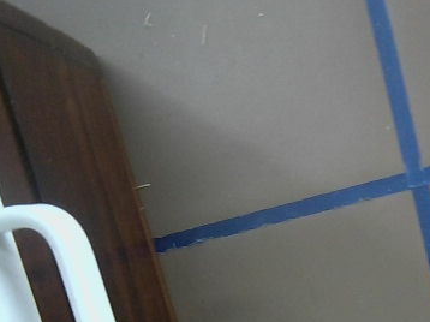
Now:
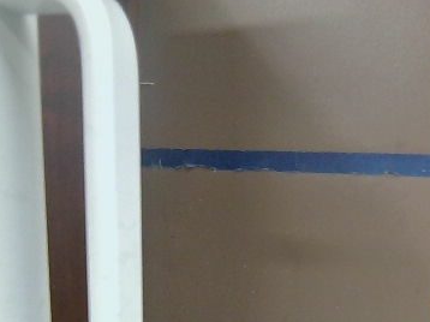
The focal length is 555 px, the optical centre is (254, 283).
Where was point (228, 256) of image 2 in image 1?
[254, 303]
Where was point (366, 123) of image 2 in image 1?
[333, 166]
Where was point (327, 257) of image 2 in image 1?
[335, 279]
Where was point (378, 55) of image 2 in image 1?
[326, 113]
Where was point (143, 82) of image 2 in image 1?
[140, 186]
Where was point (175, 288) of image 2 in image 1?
out of view
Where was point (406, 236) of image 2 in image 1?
[392, 243]
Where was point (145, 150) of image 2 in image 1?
[159, 240]
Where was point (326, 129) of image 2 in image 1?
[302, 180]
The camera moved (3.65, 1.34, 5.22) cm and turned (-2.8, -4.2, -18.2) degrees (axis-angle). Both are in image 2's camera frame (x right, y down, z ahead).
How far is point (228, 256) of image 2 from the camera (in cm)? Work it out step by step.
Same point in image 1: (254, 303)
Lens distortion: small
With the camera's turn undone = (254, 303) rotated by (2.8, 4.2, 18.2) degrees = (292, 282)
Parallax in x = 292 - 228 = 64 px
Pixels from centre = 292 - 254 = 38 px
Depth = (focal length · move right - pixels from centre · move ahead) / parallax = (555 · 3.65 - 38 · 5.22) / 64 = (2025.75 - 198.36) / 64 = 1827.39 / 64 = 28.6 cm
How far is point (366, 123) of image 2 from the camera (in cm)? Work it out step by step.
Same point in image 1: (333, 166)
Lens distortion: small
With the camera's turn undone = (333, 166) rotated by (2.8, 4.2, 18.2) degrees = (413, 174)
Parallax in y = 174 - 123 = 51 px
Pixels from centre = 174 - 283 = -109 px
Depth = (focal length · move down - pixels from centre · move ahead) / parallax = (555 · 1.34 - (-109) · 5.22) / 51 = (743.7 - (-568.98)) / 51 = 1312.68 / 51 = 25.7 cm
